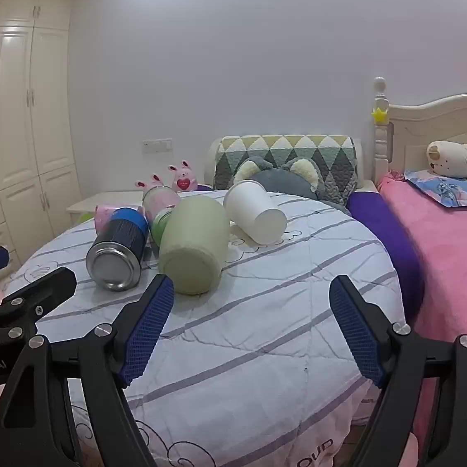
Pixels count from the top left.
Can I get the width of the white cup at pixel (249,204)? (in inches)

2.2in

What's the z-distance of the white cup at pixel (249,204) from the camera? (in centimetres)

34.1cm

